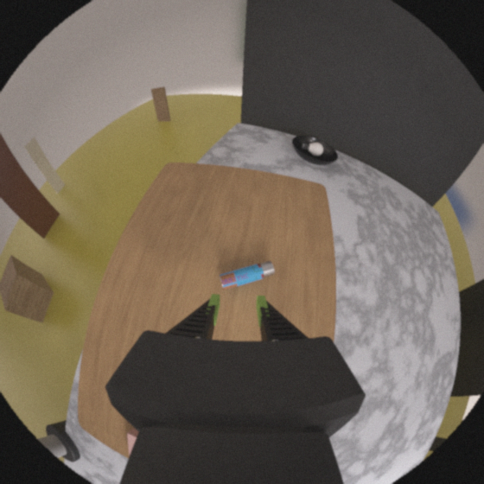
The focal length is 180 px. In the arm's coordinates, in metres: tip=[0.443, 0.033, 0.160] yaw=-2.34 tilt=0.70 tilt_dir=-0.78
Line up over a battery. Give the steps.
Battery: at (246, 275)
Where the gripper would land if it went straight down: (237, 310)
Error right in the picture ≈ 0.010 m
Error up in the picture ≈ 0.043 m
Picture right, in the arm's axes = (cos(yaw), sin(yaw)) = (cos(-2.34), sin(-2.34)) = (-0.696, -0.718)
Picture up, in the arm's axes = (-sin(yaw), cos(yaw)) = (0.718, -0.696)
Move = error right × picture right + error up × picture up = 0.010 × (-0.696, -0.718) + 0.043 × (0.718, -0.696) = (0.024, -0.037) m
Target = tip + move = (0.443, 0.033) + (0.024, -0.037) = (0.467, -0.004) m
Length of the move = √(0.024² + (-0.037)²) = 0.044 m
Lined up to begin with (within 0.02 m)? 0.044 ≥ 0.02, so no
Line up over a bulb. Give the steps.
Bulb: at (313, 148)
Where the gripper would land if it went straight down: (237, 310)
Error right in the picture ≈ 0.170 m
Error up in the picture ≈ 0.359 m
Picture right, in the arm's axes = (cos(yaw), sin(yaw)) = (cos(-2.34), sin(-2.34)) = (-0.696, -0.718)
Picture up, in the arm's axes = (-sin(yaw), cos(yaw)) = (0.718, -0.696)
Move = error right × picture right + error up × picture up = 0.170 × (-0.696, -0.718) + 0.359 × (0.718, -0.696) = (0.139, -0.372) m
Target = tip + move = (0.443, 0.033) + (0.139, -0.372) = (0.582, -0.339) m
Length of the move = √(0.139² + (-0.372)²) = 0.397 m
Lined up to begin with (within 0.02 m)? 0.397 ≥ 0.02, so no
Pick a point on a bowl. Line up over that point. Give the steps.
Bowl: at (325, 156)
Where the gripper would land if it went straight down: (237, 310)
Error right in the picture ≈ 0.215 m
Error up in the picture ≈ 0.368 m
Picture right, in the arm's axes = (cos(yaw), sin(yaw)) = (cos(-2.34), sin(-2.34)) = (-0.696, -0.718)
Picture up, in the arm's axes = (-sin(yaw), cos(yaw)) = (0.718, -0.696)
Move = error right × picture right + error up × picture up = 0.215 × (-0.696, -0.718) + 0.368 × (0.718, -0.696) = (0.115, -0.410) m
Target = tip + move = (0.443, 0.033) + (0.115, -0.410) = (0.558, -0.377) m
Length of the move = √(0.115² + (-0.410)²) = 0.426 m
Lined up to begin with (within 0.02 m)? 0.426 ≥ 0.02, so no
